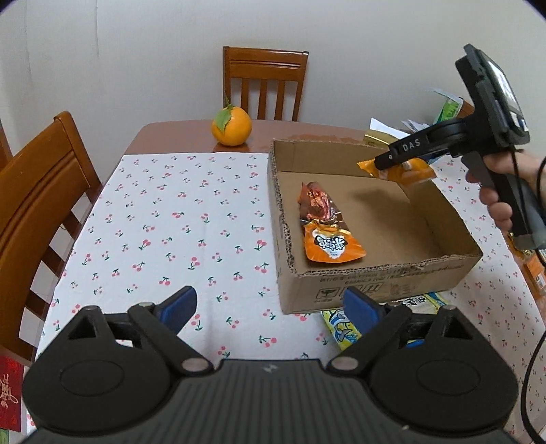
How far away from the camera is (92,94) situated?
974mm

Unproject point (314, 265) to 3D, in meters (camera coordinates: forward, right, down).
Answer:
(0.290, 0.052, 0.042)

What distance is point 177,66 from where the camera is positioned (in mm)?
981

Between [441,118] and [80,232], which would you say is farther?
[441,118]

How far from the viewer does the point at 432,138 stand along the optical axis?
0.189 meters

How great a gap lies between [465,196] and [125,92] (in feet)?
4.821

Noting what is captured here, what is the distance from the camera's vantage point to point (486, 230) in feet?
1.312

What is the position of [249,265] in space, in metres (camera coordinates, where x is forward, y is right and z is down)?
(0.300, -0.025, 0.043)

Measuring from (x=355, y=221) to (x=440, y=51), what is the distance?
4.751 feet

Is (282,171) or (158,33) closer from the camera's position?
(282,171)

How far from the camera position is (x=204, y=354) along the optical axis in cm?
22.0

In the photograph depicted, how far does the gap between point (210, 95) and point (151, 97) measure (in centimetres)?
31.4

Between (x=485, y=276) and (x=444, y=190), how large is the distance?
0.793 feet

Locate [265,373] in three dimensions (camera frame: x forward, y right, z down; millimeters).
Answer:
(56, -1, 36)

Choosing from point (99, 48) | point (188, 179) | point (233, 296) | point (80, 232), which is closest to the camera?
point (233, 296)

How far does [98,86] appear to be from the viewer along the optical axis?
954 mm

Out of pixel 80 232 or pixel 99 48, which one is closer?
pixel 80 232

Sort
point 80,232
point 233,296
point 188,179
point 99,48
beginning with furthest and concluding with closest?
point 99,48
point 188,179
point 80,232
point 233,296

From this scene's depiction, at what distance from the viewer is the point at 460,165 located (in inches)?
18.21

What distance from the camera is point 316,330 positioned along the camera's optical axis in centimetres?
25.0

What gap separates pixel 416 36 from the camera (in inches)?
35.28

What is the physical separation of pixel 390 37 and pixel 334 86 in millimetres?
439

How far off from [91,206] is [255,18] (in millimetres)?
1085
